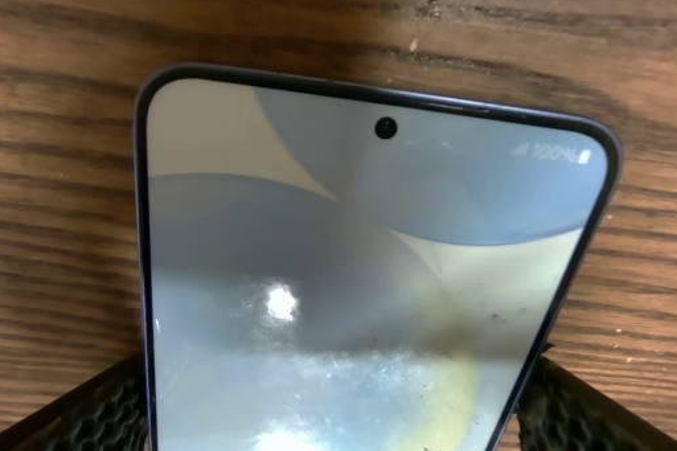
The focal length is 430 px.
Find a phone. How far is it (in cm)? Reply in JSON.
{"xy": [369, 217], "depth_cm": 7.0}
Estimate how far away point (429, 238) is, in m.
0.071
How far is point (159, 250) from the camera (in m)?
0.073
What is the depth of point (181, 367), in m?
0.083
